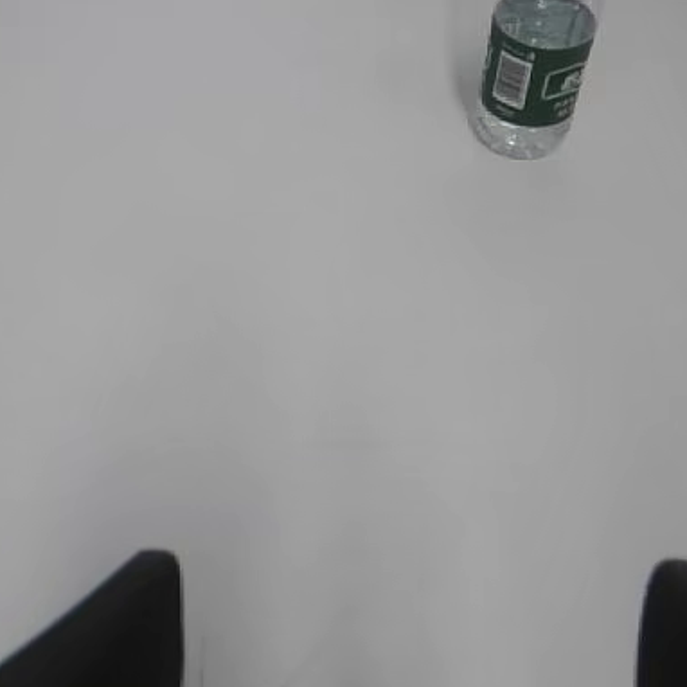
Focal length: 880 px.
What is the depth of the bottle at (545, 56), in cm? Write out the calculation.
Physical span ≈ 5.4 cm
Endpoints: (490, 46), (584, 64)
Apparent span = √((584 - 490)² + (64 - 46)²) = 96 px
Depth = focal length · physical span / apparent span = 880 · 5.4 / 96 = 49.5 cm
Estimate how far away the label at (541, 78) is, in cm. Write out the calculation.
Physical span ≈ 5.6 cm
Endpoints: (485, 67), (580, 87)
Apparent span = √((580 - 485)² + (87 - 67)²) = 97 px
Depth = focal length · physical span / apparent span = 880 · 5.6 / 97 = 50.8 cm
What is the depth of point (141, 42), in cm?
59.7
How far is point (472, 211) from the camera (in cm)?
51.1
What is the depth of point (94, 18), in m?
0.61
